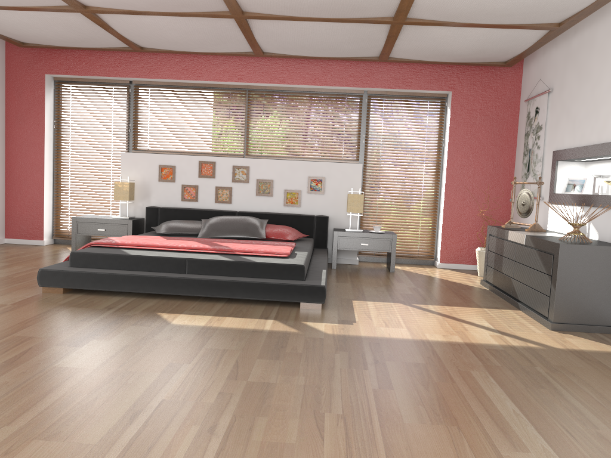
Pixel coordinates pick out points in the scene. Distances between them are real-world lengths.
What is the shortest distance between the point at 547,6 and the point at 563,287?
208 cm

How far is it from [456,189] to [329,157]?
1583 millimetres

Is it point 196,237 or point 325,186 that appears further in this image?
point 325,186

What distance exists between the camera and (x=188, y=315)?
3.58 meters

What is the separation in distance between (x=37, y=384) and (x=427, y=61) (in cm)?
510

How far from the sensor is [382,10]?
4315 millimetres

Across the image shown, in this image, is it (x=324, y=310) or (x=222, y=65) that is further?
(x=222, y=65)

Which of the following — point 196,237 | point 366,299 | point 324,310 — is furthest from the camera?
point 196,237

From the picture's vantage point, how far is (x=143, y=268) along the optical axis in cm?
411

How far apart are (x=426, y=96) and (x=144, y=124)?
3495 millimetres

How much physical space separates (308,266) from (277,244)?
1.58 ft

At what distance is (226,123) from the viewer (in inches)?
261

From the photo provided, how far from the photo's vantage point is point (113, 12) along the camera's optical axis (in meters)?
4.72

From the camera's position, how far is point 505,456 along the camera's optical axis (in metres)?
1.87

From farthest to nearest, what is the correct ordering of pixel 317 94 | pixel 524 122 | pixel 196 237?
pixel 317 94, pixel 524 122, pixel 196 237

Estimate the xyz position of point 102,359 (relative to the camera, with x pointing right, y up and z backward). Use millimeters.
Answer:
(-1018, -653, -2651)

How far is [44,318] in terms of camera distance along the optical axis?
132 inches

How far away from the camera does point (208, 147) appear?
6580 mm

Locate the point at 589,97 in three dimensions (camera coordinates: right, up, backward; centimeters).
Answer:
(242, 112, -450)

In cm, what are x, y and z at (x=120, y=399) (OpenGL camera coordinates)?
(-76, -71, -218)

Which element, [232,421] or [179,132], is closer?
[232,421]

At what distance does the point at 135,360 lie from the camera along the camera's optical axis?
105 inches

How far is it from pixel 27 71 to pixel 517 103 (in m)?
5.88
